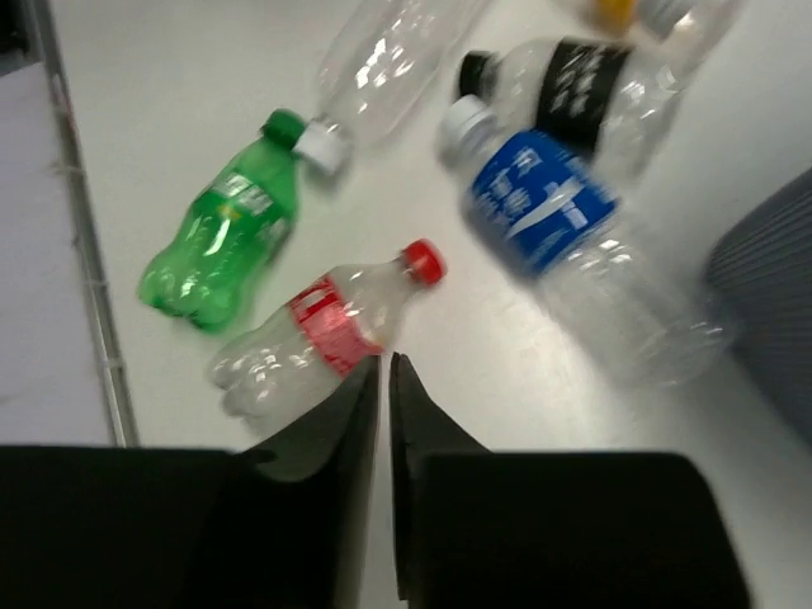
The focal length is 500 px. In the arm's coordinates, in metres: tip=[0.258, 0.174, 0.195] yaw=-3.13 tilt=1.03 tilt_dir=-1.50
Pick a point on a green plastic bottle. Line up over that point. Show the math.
Green plastic bottle: at (235, 227)
Spot straight below the gripper: (424, 376)
Gap right in the image: about -0.113 m
Gap up in the image: about 0.088 m
Image right, in the arm's axes = (cos(yaw), sin(yaw)) = (cos(-3.13), sin(-3.13)) = (-1.000, -0.012)
Image up, in the arm's axes = (-sin(yaw), cos(yaw)) = (0.012, -1.000)
Move = gap right * image right + gap up * image up = -0.113 * (-1.000, -0.012) + 0.088 * (0.012, -1.000) = (0.114, -0.087) m
New position = tip + move = (0.258, 0.174) + (0.114, -0.087) = (0.372, 0.087) m
Distance to move = sqrt(0.114^2 + (-0.087)^2) = 0.143 m
Lined up before the move (within 0.02 m)? 0.143 >= 0.02, so no
